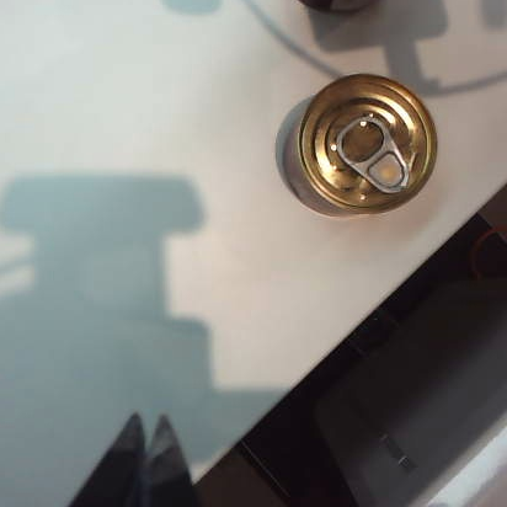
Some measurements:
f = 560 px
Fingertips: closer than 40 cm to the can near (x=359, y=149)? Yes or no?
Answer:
yes
